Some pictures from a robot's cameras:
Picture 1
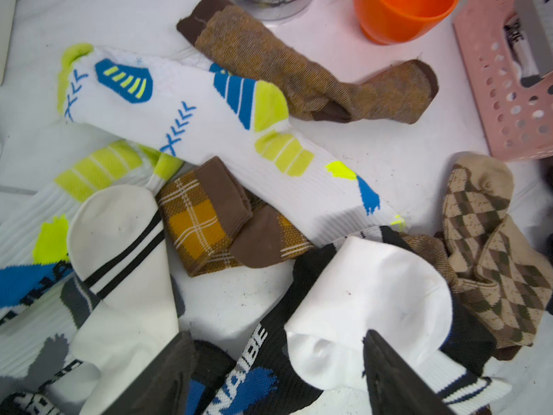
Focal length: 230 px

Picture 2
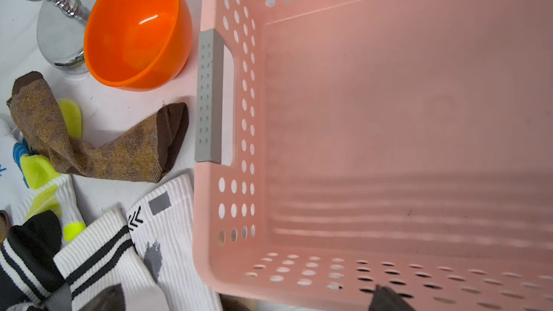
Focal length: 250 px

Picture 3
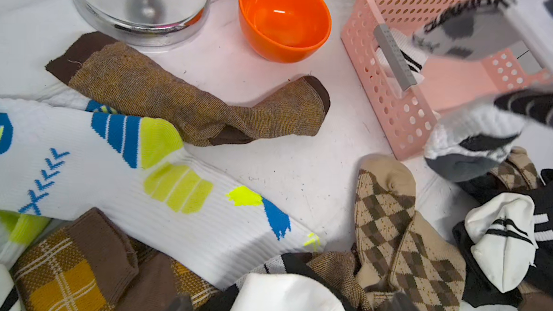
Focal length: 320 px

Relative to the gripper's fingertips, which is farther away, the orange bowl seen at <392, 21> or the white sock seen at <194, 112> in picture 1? the orange bowl
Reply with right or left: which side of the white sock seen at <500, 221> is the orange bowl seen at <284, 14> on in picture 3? left
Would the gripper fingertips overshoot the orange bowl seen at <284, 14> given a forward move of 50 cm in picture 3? yes
